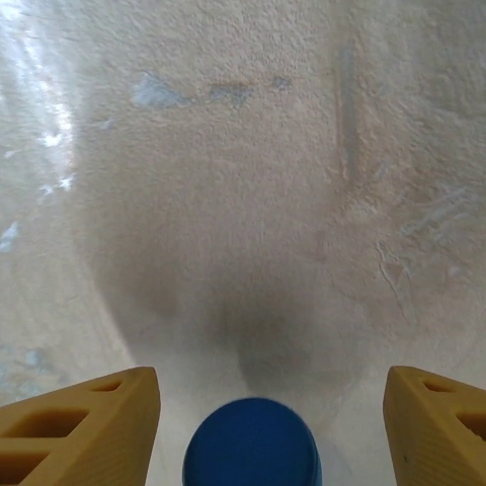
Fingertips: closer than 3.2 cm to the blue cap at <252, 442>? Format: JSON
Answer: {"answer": true}
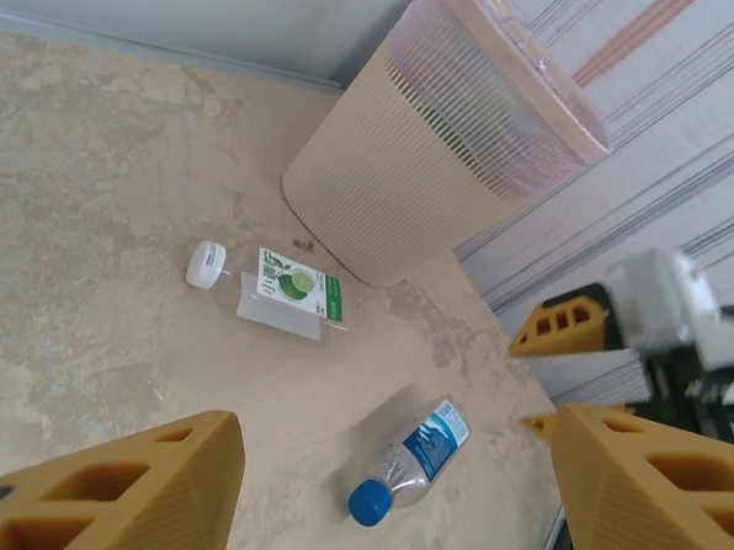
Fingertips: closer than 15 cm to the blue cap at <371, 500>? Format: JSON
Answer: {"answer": false}
